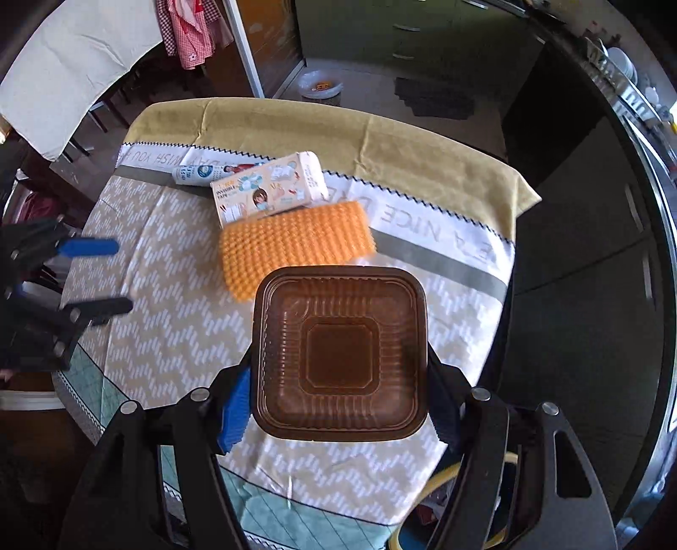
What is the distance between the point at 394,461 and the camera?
0.20 m

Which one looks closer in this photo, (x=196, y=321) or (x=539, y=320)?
(x=196, y=321)

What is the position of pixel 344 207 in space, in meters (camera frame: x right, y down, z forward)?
(0.007, -0.066, 0.234)

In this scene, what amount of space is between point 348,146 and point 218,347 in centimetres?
26.1

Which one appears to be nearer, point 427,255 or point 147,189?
point 427,255

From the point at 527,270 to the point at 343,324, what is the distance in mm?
991

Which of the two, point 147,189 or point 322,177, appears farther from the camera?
point 147,189

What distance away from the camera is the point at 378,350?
0.10m

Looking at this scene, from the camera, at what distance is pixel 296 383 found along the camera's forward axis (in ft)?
0.31

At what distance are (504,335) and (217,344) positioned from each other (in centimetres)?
97.4

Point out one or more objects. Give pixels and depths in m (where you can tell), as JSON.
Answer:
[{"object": "trash bin", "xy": [320, 84], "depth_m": 1.107}, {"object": "brown square plastic container", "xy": [340, 351], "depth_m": 0.098}, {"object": "tape box", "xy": [271, 191], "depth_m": 0.248}, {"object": "orange foam net", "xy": [292, 249]}, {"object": "printed tube", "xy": [203, 172], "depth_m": 0.251}]

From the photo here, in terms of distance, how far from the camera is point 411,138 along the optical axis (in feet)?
0.85

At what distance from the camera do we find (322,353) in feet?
0.32

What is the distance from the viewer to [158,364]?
0.23 m

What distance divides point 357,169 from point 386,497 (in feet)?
1.16

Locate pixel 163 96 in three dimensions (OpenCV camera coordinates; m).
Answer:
(-1.432, -1.514, 1.383)

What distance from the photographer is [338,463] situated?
20.4 centimetres

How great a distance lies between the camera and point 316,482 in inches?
7.81
